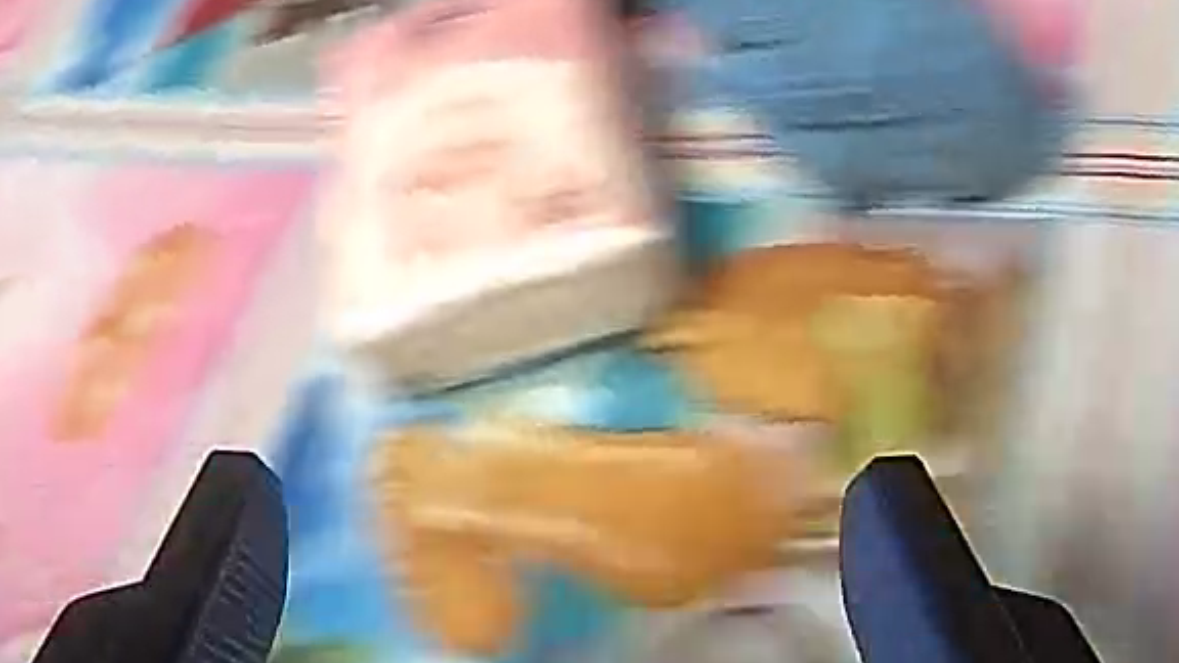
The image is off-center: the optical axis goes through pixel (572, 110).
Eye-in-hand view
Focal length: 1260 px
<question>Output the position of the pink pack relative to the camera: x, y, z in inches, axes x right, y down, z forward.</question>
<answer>(-0.4, 0.1, 8.0)</answer>
